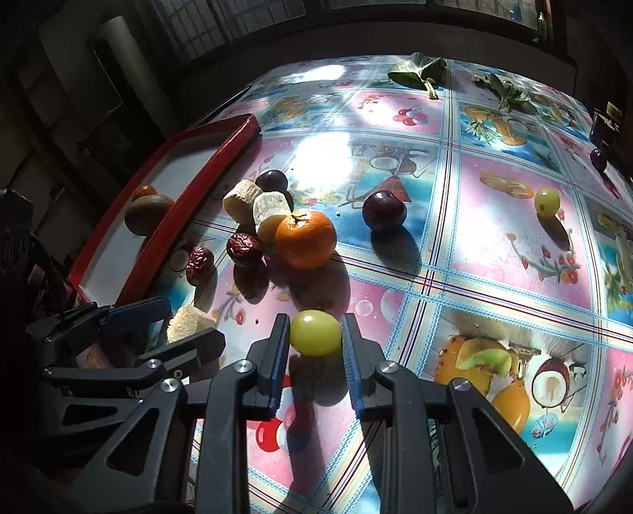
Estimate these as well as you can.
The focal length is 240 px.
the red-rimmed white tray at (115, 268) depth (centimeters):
21.7
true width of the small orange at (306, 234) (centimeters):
3.4
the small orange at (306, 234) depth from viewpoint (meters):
0.130
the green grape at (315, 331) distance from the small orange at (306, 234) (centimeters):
5.1
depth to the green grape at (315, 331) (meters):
0.111
